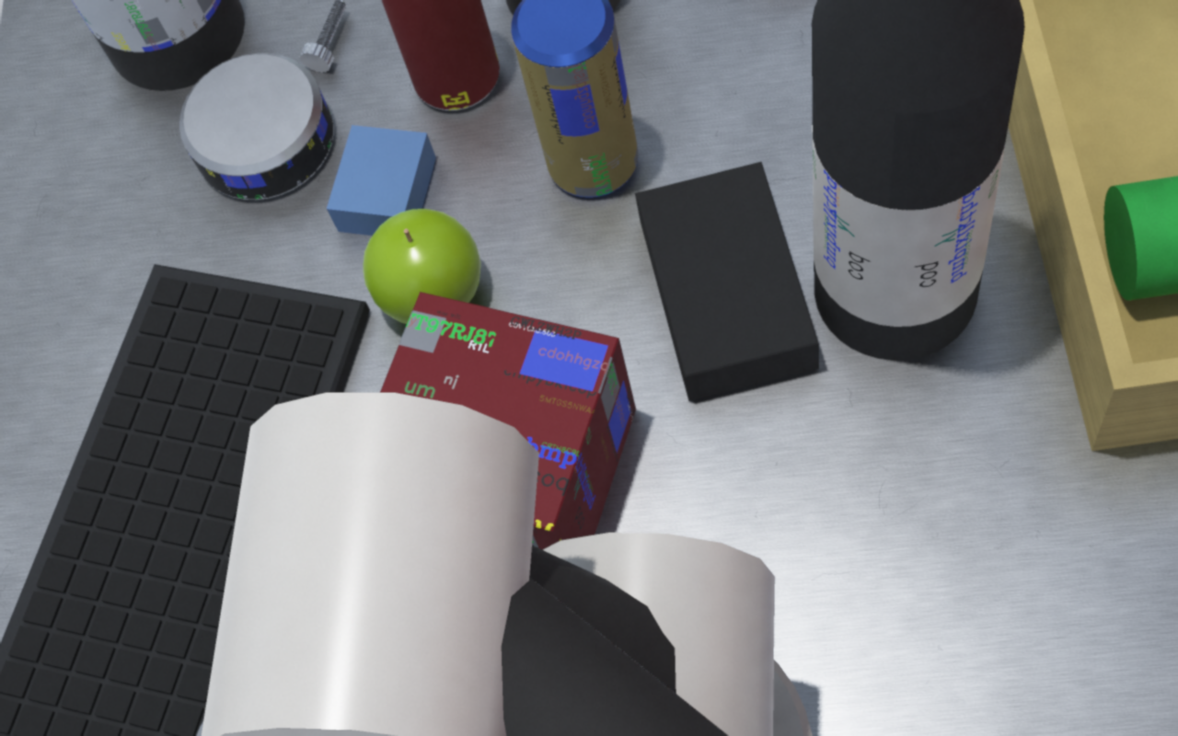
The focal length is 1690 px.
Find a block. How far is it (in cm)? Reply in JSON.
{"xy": [379, 178], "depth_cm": 95.7}
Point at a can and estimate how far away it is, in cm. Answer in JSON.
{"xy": [257, 126], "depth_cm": 97.1}
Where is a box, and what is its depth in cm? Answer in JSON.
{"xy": [727, 281], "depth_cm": 89.4}
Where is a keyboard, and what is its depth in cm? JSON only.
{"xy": [161, 505], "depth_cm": 89.7}
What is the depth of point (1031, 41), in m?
0.884
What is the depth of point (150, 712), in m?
0.845
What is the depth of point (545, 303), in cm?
93.8
